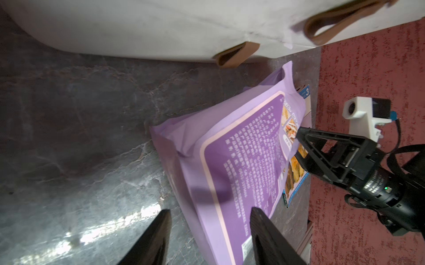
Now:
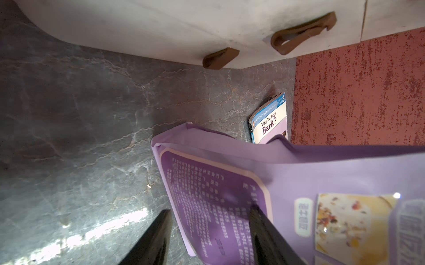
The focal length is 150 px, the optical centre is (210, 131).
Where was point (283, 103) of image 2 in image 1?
[308, 97]
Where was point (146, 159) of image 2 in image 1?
[158, 170]
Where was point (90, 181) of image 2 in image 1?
[99, 198]
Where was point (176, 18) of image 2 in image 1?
[180, 11]
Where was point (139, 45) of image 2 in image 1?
[143, 47]
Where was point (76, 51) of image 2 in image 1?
[77, 60]
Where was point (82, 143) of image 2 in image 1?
[89, 159]
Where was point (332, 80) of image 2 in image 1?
[366, 66]
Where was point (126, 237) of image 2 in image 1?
hidden
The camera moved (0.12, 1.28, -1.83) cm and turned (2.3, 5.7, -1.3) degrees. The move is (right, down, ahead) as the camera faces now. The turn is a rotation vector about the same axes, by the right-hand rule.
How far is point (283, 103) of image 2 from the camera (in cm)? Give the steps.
Same point in image 1: (308, 97)
Lens distortion: small
Corrected for the turn = (308, 97) rotated by (-2.3, -5.7, 1.3) degrees = (288, 107)
Shift in x = 288 − 283 = 5 px, too small to triangulate
Depth by eye ≈ 37.1 cm
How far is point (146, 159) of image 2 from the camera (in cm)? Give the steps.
Same point in image 1: (158, 170)
Lens distortion: small
Corrected for the turn = (158, 170) rotated by (-2.3, -5.7, 1.3) degrees = (139, 177)
Shift in y = 177 − 159 = 18 px
Pixels from centre = 177 − 131 = 46 px
Depth = (focal length × move down − pixels from centre × move ahead) ÷ shift = (150 × 1.28 − 46 × (-1.83)) ÷ 18 = (192 − (-84.18)) ÷ 18 = 276.18 ÷ 18 = 15.3 cm
